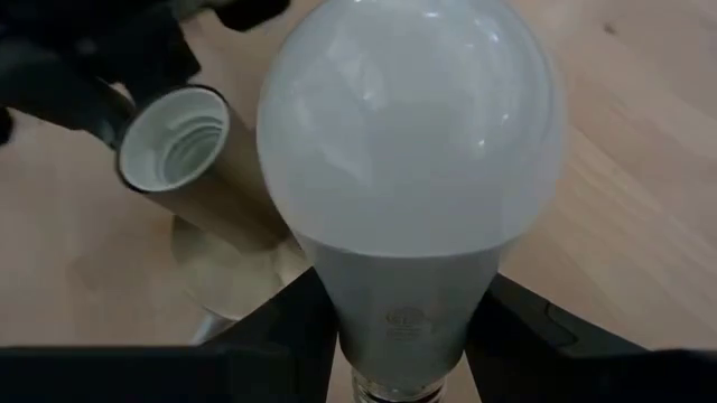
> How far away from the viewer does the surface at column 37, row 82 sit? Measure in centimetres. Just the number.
13.4
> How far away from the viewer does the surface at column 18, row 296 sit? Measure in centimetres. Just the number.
20.4
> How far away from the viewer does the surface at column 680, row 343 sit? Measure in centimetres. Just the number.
12.5
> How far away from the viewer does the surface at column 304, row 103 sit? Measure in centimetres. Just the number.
5.3
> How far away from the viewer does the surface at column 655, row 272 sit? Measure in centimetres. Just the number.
13.6
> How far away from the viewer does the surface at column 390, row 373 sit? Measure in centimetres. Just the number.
8.5
